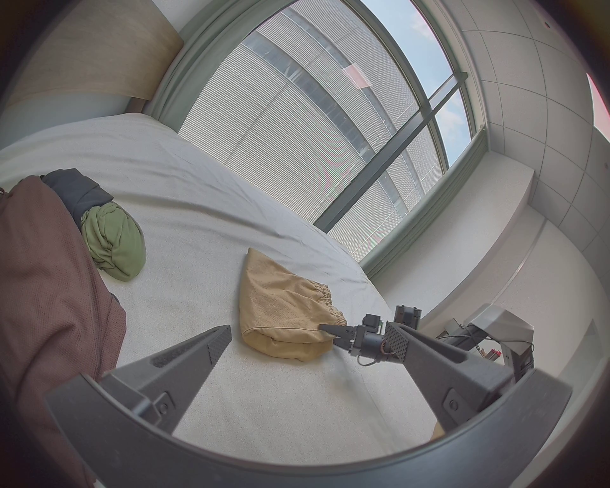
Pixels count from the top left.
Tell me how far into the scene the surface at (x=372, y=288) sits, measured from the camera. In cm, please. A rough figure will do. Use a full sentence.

The surface at (x=372, y=288) lies at roughly 116 cm from the camera.

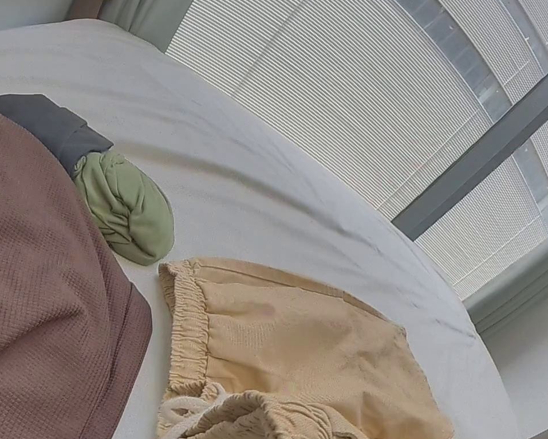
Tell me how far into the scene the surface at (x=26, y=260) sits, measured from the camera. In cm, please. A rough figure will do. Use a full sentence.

The surface at (x=26, y=260) lies at roughly 16 cm from the camera.

